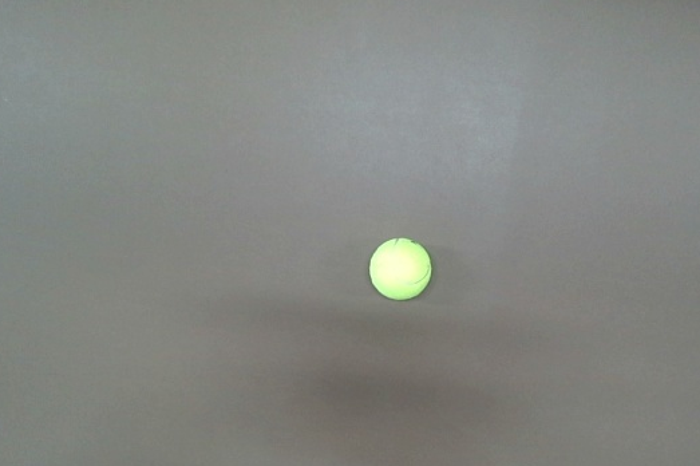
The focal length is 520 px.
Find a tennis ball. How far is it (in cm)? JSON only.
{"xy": [402, 271], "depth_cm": 54.0}
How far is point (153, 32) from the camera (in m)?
0.560
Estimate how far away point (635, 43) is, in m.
0.539
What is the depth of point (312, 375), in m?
0.622
